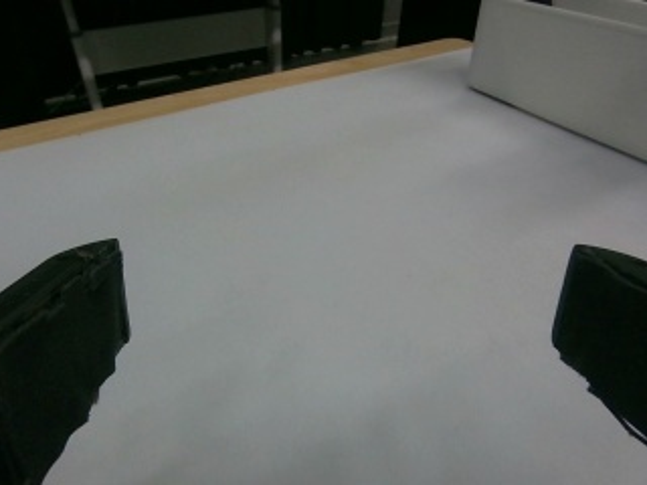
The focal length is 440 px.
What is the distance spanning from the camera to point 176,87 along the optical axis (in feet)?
6.47

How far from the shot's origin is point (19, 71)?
1.36 meters

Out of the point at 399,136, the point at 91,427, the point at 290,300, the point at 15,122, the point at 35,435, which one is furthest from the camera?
the point at 15,122

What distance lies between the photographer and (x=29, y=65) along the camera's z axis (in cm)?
133.9

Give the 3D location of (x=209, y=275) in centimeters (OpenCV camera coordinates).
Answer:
(-6.5, 1.9, 24.6)

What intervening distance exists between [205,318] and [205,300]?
13 millimetres

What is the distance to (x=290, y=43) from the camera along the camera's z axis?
2326 mm

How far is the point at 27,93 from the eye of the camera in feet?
4.65

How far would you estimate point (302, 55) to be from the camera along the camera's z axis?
2.40m

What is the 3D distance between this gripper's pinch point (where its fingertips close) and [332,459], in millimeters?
99

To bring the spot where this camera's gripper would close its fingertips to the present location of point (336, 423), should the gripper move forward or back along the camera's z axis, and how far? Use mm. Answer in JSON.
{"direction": "forward", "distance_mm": 72}

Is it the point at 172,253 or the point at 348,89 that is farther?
the point at 348,89

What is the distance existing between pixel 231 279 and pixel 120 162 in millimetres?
164

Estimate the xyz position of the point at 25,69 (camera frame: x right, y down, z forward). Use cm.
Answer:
(-96.9, -56.2, 135.4)

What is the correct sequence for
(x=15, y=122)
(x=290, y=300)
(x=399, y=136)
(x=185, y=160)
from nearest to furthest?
(x=290, y=300) < (x=185, y=160) < (x=399, y=136) < (x=15, y=122)

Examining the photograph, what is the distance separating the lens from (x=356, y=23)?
2.48 m

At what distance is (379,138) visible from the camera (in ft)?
1.27

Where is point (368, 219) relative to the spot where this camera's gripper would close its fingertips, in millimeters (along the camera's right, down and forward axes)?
(26, -22, 183)

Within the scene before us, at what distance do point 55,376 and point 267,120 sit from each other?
1.197ft

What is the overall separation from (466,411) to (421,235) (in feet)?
0.40

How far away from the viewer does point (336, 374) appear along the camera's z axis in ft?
0.66

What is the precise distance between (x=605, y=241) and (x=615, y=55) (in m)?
0.17

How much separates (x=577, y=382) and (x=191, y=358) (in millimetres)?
180

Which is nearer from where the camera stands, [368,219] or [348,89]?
[368,219]

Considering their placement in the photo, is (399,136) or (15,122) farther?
(15,122)

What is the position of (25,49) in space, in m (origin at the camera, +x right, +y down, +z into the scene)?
(-0.934, -0.606, 1.305)

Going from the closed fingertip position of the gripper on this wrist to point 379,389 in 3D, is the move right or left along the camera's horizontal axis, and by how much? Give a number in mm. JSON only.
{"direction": "right", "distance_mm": 21}
